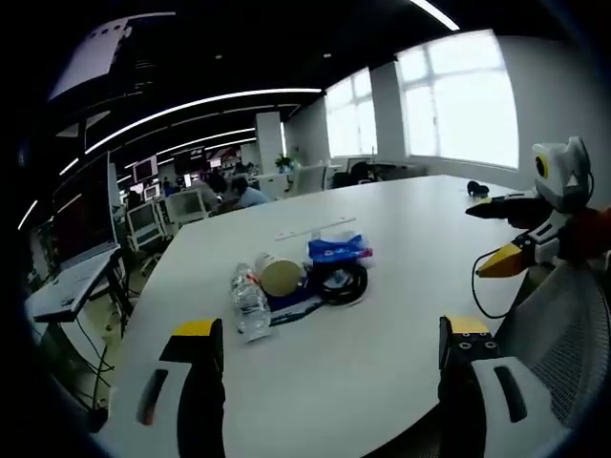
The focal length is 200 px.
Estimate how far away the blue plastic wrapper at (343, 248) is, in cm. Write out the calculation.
Physical span: about 12.4 cm
Edge pixels: (308, 252), (365, 246)
Apparent span = sqrt((365 - 308)^2 + (252 - 246)^2) = 57 px
Distance from the camera = focal length * physical span / apparent span = 200 * 12.4 / 57 = 43.5 cm
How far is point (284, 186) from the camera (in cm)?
340.7
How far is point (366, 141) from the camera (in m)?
3.507
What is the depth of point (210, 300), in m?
0.357
